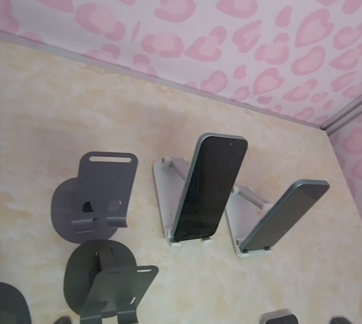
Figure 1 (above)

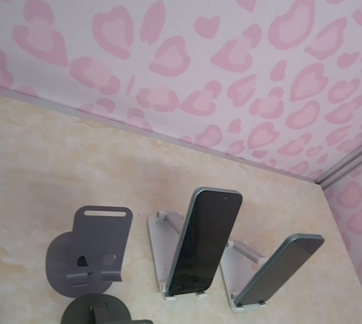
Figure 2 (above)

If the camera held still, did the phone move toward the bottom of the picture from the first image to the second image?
yes
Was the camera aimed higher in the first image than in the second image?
no
